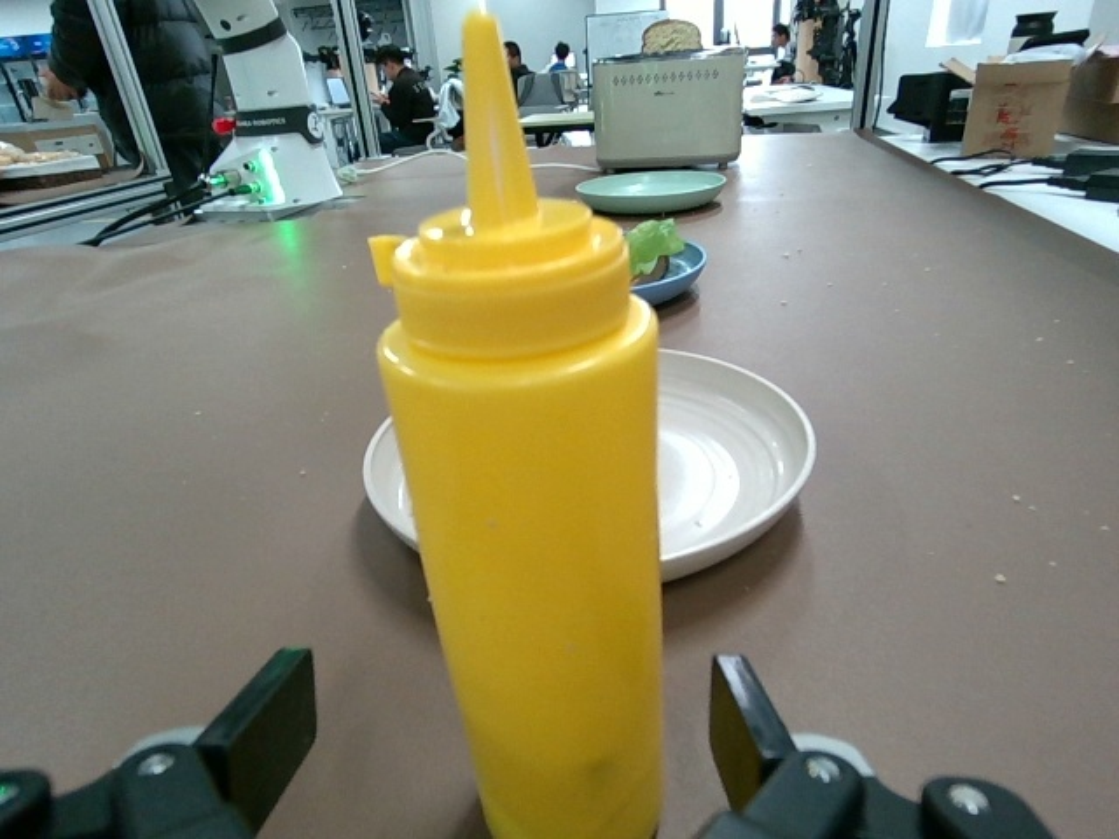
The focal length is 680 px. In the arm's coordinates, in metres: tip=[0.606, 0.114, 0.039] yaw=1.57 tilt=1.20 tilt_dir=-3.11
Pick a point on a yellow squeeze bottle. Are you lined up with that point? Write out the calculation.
Yellow squeeze bottle: at (525, 525)
Spot straight below the gripper: (519, 668)
Error right in the image ≈ 0.009 m
Error up in the image ≈ -0.028 m (measured in the arm's xy plane; from this camera angle, the point appears above the landing spot)
Image right, in the arm's axes = (cos(yaw), sin(yaw)) = (cos(1.57), sin(1.57)) = (0.001, 1.000)
Image up, in the arm's axes = (-sin(yaw), cos(yaw)) = (-1.000, 0.001)
Move = error right * image right + error up * image up = 0.009 * (0.001, 1.000) + (-0.028) * (-1.000, 0.001) = (0.028, 0.009) m
Goal = tip + move = (0.606, 0.114) + (0.028, 0.009) = (0.634, 0.123) m
Distance to move = sqrt(0.028^2 + 0.009^2) = 0.029 m
Lined up (within 0.02 m)? 0.029 >= 0.02, so no
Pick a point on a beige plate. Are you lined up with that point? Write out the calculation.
Beige plate: at (735, 455)
Spot straight below the gripper: (519, 668)
Error right in the image ≈ 0.088 m
Error up in the image ≈ 0.153 m
Image right, in the arm's axes = (cos(yaw), sin(yaw)) = (cos(1.57), sin(1.57)) = (0.001, 1.000)
Image up, in the arm's axes = (-sin(yaw), cos(yaw)) = (-1.000, 0.001)
Move = error right * image right + error up * image up = 0.088 * (0.001, 1.000) + 0.153 * (-1.000, 0.001) = (-0.153, 0.088) m
Goal = tip + move = (0.606, 0.114) + (-0.153, 0.088) = (0.453, 0.202) m
Distance to move = sqrt((-0.153)^2 + 0.088^2) = 0.177 m
Lined up (within 0.02 m)? 0.177 >= 0.02, so no
